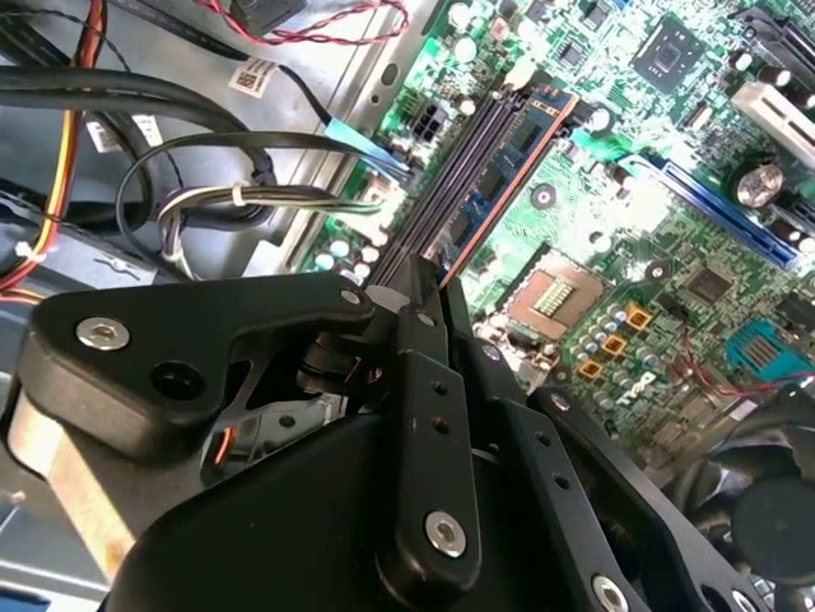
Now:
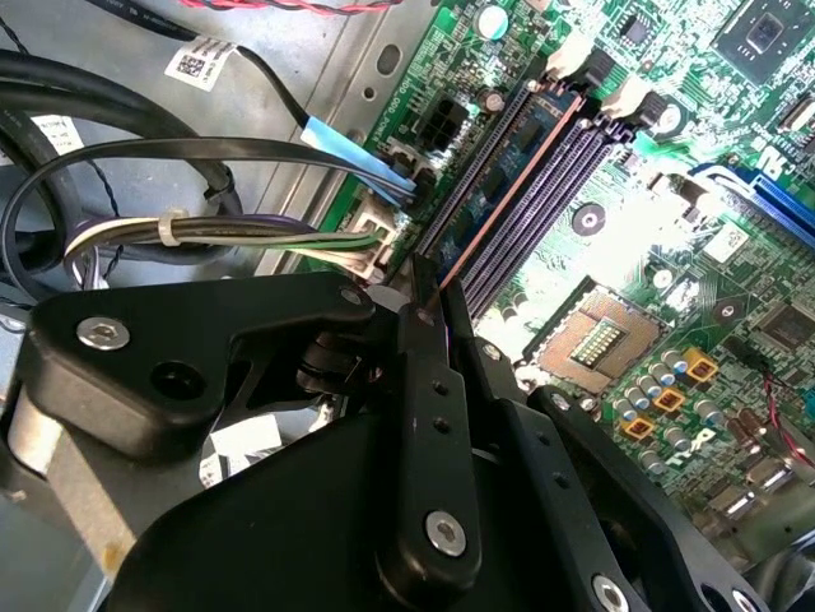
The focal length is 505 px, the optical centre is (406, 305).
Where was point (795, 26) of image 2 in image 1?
[689, 52]
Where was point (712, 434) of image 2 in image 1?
[653, 377]
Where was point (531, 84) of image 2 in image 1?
[494, 94]
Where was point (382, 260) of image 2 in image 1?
[384, 225]
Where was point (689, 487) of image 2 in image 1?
[637, 424]
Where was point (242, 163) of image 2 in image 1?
[281, 149]
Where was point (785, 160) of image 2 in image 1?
[691, 152]
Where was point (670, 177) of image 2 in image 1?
[604, 164]
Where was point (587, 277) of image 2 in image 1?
[544, 242]
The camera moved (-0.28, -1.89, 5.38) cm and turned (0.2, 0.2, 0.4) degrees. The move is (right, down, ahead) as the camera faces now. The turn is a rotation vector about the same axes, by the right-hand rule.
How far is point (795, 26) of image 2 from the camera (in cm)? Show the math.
In image 1: (689, 52)
Lens distortion: small
Corrected for the turn = (689, 52) rotated by (-0.2, -0.2, -0.4) degrees = (684, 53)
Parallax in x = 684 - 795 = -111 px
Pixels from centre = 684 - 406 = 278 px
Depth = (focal length * move right - pixels from centre * move ahead) / parallax = (505 * (-0.28) - 278 * 5.38) / (-111) = (-141.4 - 1495.64) / (-111) = -1637.04 / (-111) = 14.7 cm
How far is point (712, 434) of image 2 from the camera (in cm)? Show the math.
In image 1: (653, 377)
Lens distortion: small
Corrected for the turn = (653, 377) rotated by (-0.2, -0.2, -0.4) degrees = (651, 377)
Parallax in x = 651 - 712 = -61 px
Pixels from centre = 651 - 406 = 245 px
Depth = (focal length * move right - pixels from centre * move ahead) / parallax = (505 * (-0.28) - 245 * 5.38) / (-61) = (-141.4 - 1318.1) / (-61) = -1459.5 / (-61) = 23.9 cm
